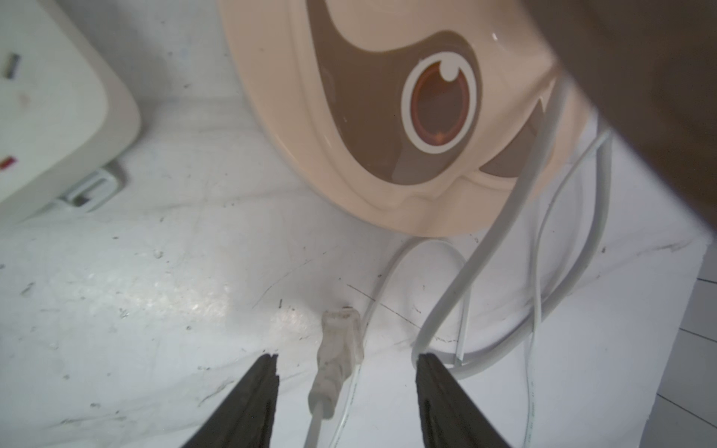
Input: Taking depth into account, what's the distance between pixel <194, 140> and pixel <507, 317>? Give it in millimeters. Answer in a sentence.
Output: The 3D distance between pixel <194, 140> and pixel <507, 317> comes to 218 mm.
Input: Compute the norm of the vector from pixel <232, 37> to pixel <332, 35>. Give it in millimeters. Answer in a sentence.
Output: From pixel <232, 37> to pixel <332, 35> it is 37 mm.
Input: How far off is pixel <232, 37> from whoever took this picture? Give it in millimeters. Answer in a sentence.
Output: The camera is separated from pixel <232, 37> by 93 mm.
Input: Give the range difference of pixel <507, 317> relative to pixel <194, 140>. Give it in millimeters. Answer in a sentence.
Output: The front-to-back separation from pixel <194, 140> back to pixel <507, 317> is 70 mm.
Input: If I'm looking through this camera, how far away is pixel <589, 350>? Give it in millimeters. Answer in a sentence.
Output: The camera is separated from pixel <589, 350> by 213 mm.
